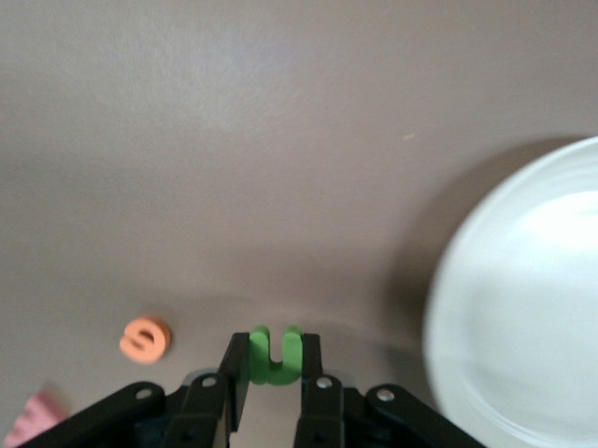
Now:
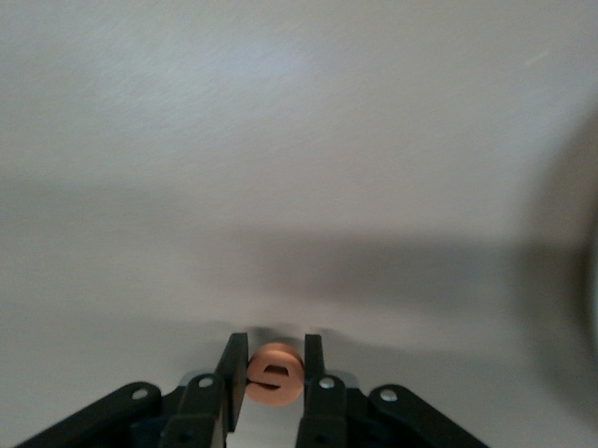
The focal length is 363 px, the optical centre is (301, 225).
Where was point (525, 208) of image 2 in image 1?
[388, 249]
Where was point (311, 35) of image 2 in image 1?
[237, 92]
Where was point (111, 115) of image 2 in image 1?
[71, 130]
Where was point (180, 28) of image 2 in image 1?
[135, 71]
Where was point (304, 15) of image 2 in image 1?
[233, 76]
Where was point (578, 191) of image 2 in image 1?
[429, 242]
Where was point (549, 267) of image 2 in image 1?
[402, 298]
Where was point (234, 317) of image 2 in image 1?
[151, 306]
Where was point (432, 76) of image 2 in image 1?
[327, 137]
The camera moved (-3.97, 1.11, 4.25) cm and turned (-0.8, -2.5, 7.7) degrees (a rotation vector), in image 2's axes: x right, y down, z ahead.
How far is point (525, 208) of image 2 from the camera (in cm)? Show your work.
Same point in image 1: (388, 249)
Lens distortion: small
Without the rotation = (388, 249) rotated by (0.8, 2.5, -7.7) degrees = (407, 231)
Disparity in x = 407 − 525 = -118 px
Pixels from centre = 407 − 301 = 106 px
Depth = (focal length × move right − pixels from centre × move ahead) / disparity = (363 × (-3.97) − 106 × 4.25) / (-118) = (-1441.11 − 450.5) / (-118) = -1891.61 / (-118) = 16.0 cm
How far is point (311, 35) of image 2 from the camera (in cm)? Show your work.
Same point in image 1: (237, 92)
Lens distortion: small
Without the rotation = (237, 92) rotated by (0.8, 2.5, -7.7) degrees = (235, 96)
Disparity in x = 235 − 311 = -76 px
Pixels from centre = 235 − 301 = -66 px
Depth = (focal length × move right − pixels from centre × move ahead) / disparity = (363 × (-3.97) − (-66) × 4.25) / (-76) = (-1441.11 − (-280.5)) / (-76) = -1160.61 / (-76) = 15.3 cm
